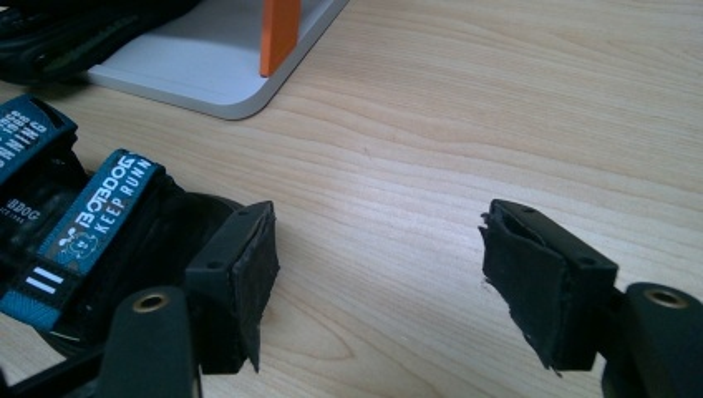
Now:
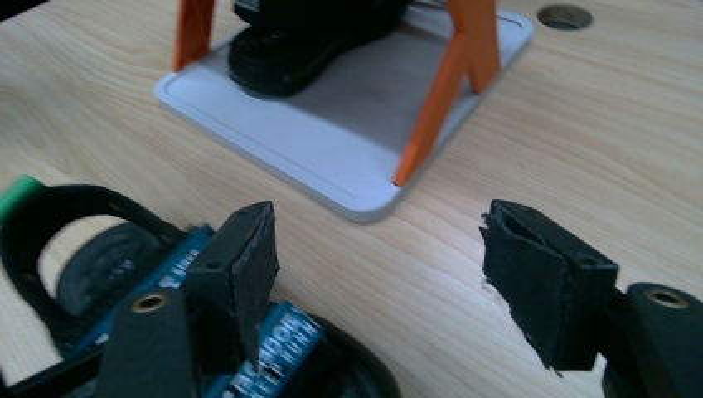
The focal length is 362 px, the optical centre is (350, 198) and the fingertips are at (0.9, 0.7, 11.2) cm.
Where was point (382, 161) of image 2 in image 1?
[250, 62]
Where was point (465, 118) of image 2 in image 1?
[332, 16]
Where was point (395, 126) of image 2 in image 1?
[253, 29]
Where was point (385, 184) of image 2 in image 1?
[254, 79]
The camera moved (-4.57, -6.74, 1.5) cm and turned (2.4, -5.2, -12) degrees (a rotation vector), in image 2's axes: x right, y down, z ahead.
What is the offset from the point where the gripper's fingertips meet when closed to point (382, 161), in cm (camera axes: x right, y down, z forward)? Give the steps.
Match in image 1: (250, 62)
Lens distortion: small
With the camera's turn undone = (250, 62) rotated by (-2.4, 5.2, 12) degrees = (313, 67)
Shift in y = 67 - 161 = -94 px
Pixels from centre = 67 - 198 = -131 px
Depth = (focal length * move down - pixels from centre * move ahead) / shift = (362 * (-6.74) - (-131) * 1.5) / (-94) = (-2439.88 - (-196.5)) / (-94) = -2243.38 / (-94) = 23.9 cm
Right of the camera = (x - centre x) * depth / focal length = (382 - 350) * 23.9 / 362 = 2.1 cm
Down from the camera = (y - centre y) * depth / focal length = (161 - 198) * 23.9 / 362 = -2.4 cm
From the fingertips = (right, down, depth) - fingertips = (2.1, -2.4, 23.9) - (0.9, 0.7, 11.2) = (1.2, -3.1, 12.7) cm
Between the fingers? no
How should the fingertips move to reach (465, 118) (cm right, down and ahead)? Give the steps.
Match in image 1: (332, 16)
Lens distortion: small
With the camera's turn undone = (332, 16) rotated by (-2.4, 5.2, 12) degrees = (401, 37)
Shift in y = 37 - 118 = -81 px
Pixels from centre = 37 - 198 = -161 px
Depth = (focal length * move down - pixels from centre * move ahead) / shift = (362 * (-6.74) - (-161) * 1.5) / (-81) = (-2439.88 - (-241.5)) / (-81) = -2198.38 / (-81) = 27.1 cm
Right of the camera = (x - centre x) * depth / focal length = (465 - 350) * 27.1 / 362 = 8.6 cm
Down from the camera = (y - centre y) * depth / focal length = (118 - 198) * 27.1 / 362 = -6.0 cm
From the fingertips = (right, down, depth) - fingertips = (8.6, -6.0, 27.1) - (0.9, 0.7, 11.2) = (7.7, -6.7, 15.9) cm
Between the fingers? no
